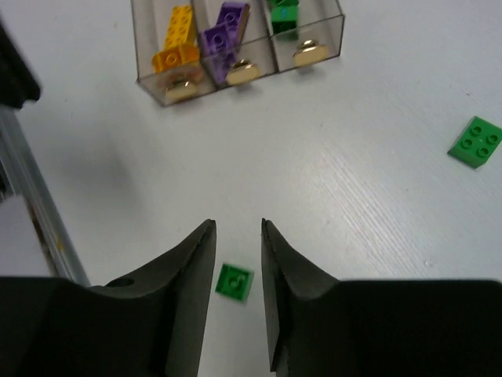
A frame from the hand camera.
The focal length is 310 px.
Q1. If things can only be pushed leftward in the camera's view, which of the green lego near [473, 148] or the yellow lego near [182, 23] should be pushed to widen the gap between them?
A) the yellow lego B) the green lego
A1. A

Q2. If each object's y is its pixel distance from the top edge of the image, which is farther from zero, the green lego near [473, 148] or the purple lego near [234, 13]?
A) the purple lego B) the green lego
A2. B

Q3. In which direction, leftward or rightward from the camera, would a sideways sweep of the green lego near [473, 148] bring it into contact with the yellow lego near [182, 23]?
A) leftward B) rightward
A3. A

